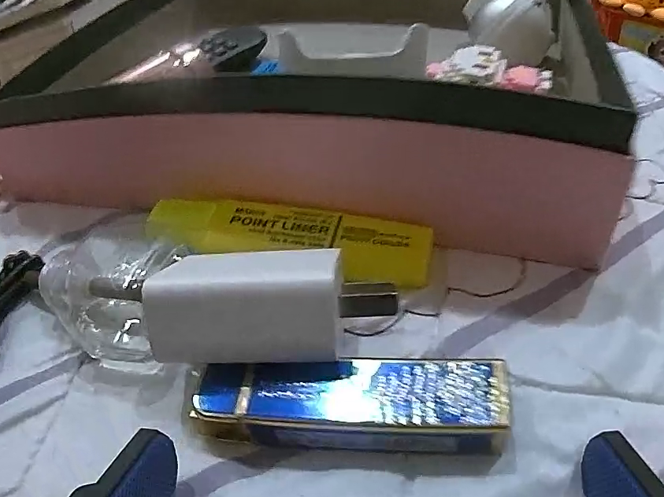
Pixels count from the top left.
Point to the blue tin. x=350, y=399
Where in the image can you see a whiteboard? I'd need a view that shows the whiteboard, and this one doesn't.
